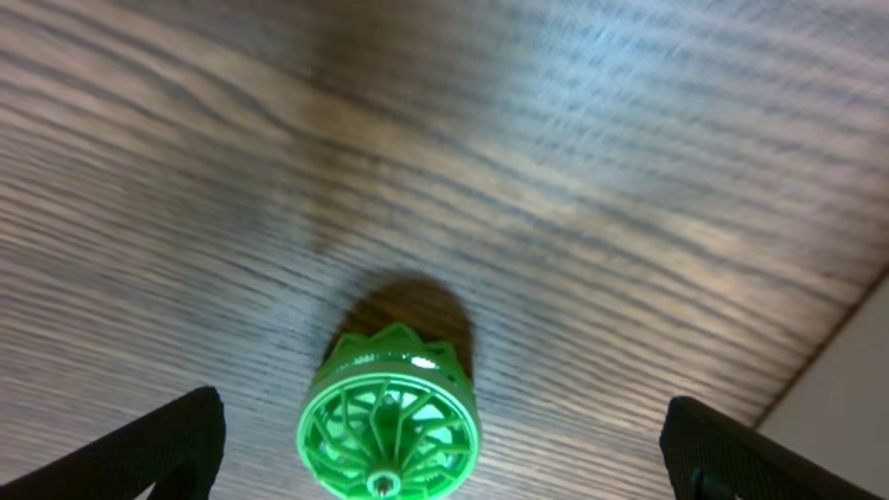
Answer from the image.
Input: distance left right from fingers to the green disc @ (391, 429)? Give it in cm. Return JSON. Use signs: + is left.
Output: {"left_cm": 1.4}
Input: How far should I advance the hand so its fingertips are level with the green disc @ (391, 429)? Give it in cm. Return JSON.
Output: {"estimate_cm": 1.5}
